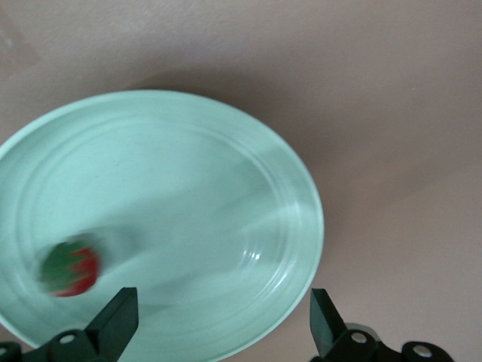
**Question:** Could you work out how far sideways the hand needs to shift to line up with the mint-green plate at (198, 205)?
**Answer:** 1.8 centimeters to the left.

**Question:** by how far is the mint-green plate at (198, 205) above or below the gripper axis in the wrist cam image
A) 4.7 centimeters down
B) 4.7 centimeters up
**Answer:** B) 4.7 centimeters up

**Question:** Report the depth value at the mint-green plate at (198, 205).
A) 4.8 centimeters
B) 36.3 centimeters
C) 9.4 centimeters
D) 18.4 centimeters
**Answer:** D) 18.4 centimeters

